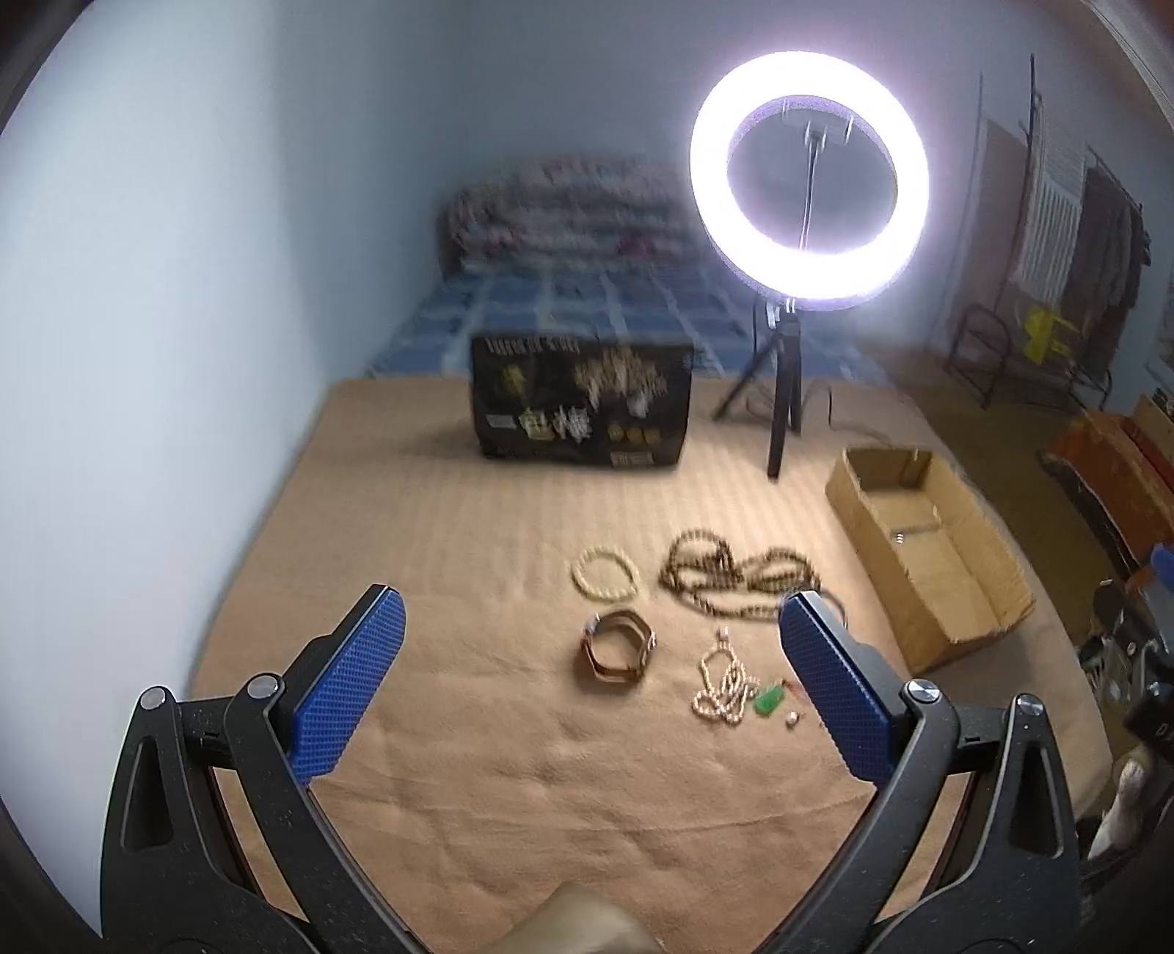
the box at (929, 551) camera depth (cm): 40.0
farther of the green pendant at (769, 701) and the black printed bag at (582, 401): black printed bag
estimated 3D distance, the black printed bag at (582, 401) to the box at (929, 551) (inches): 17.1
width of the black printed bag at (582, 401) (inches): 5.5
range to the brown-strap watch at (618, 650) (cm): 33.4
